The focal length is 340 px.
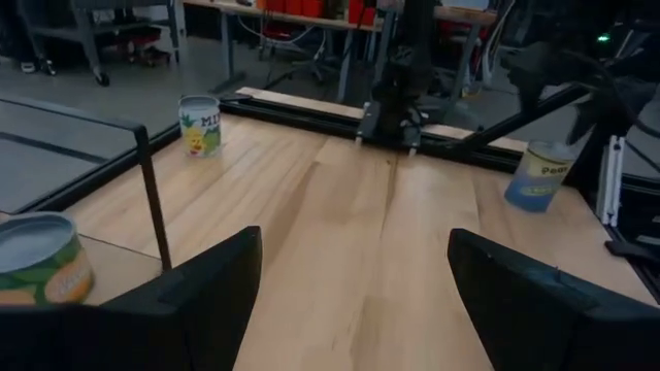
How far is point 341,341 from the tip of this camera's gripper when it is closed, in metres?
0.24

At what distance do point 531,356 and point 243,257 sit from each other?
0.07 m

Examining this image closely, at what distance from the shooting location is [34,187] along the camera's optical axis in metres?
1.68

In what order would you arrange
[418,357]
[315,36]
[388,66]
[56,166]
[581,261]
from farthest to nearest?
[315,36], [56,166], [388,66], [581,261], [418,357]

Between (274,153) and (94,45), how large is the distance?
365.7cm

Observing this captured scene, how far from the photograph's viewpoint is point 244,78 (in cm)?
345.9

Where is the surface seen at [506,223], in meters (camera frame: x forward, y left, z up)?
(0.504, -0.264, -0.051)

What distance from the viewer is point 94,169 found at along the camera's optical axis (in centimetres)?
46.3

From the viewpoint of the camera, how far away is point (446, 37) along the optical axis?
9.990 ft

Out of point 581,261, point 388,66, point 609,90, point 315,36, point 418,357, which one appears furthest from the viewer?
point 315,36

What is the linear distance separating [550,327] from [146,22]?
442.7cm

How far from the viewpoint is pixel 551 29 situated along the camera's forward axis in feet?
1.34

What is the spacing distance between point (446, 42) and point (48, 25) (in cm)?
377.0

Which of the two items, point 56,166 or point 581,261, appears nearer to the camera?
point 581,261

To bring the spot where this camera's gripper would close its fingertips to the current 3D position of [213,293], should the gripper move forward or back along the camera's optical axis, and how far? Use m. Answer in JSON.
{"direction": "back", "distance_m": 0.039}

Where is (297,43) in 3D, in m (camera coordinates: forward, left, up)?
(3.481, 0.366, 1.522)

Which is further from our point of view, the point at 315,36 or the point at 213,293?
the point at 315,36

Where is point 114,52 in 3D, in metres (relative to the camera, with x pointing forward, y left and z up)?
(3.643, 2.398, 1.514)

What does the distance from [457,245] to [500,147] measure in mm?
662

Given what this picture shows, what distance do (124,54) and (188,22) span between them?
3.611ft

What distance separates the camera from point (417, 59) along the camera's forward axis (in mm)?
569

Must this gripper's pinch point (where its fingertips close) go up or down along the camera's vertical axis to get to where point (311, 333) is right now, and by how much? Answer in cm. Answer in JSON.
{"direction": "down", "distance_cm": 11.8}

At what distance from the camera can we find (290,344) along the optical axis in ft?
1.00

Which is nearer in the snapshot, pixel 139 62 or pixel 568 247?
pixel 568 247

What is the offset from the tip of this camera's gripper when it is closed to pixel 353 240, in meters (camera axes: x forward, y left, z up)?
(0.323, -0.017, -0.047)

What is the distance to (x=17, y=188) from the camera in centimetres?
166.9

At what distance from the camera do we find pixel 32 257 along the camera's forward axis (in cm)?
23.0
